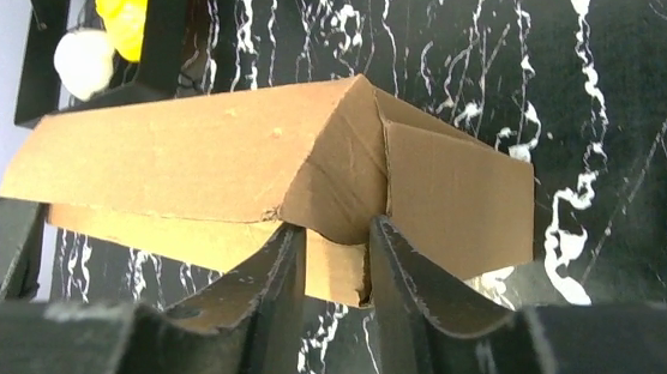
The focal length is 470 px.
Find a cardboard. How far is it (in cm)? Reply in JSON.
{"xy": [191, 180], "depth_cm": 16.1}
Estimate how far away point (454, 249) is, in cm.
19.9
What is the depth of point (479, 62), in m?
0.328
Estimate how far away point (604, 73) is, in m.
0.279
